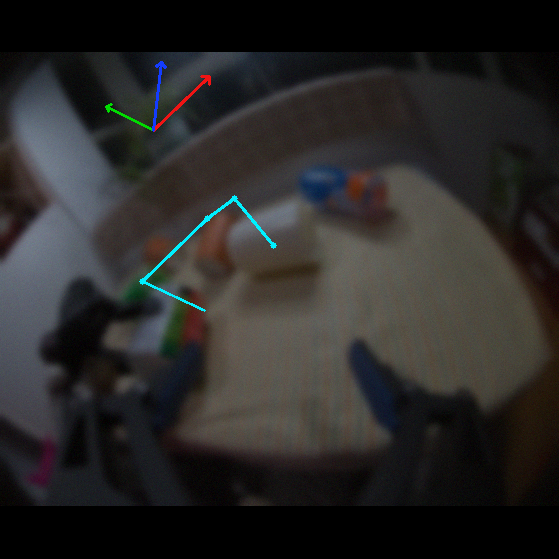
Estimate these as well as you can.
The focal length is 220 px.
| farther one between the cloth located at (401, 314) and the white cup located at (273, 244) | white cup |
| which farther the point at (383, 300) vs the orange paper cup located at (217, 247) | orange paper cup located at (217, 247) |
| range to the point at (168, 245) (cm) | 38 |
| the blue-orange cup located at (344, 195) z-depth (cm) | 24 |
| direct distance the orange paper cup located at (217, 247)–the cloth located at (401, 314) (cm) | 24 |
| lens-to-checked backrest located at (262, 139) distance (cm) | 35 |
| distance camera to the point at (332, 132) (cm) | 33 |
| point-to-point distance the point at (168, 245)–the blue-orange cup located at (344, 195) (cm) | 33 |
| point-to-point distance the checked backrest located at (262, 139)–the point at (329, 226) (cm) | 23 |
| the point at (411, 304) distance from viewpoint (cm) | 17 |
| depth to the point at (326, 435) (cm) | 13 |
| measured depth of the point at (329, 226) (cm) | 29 |
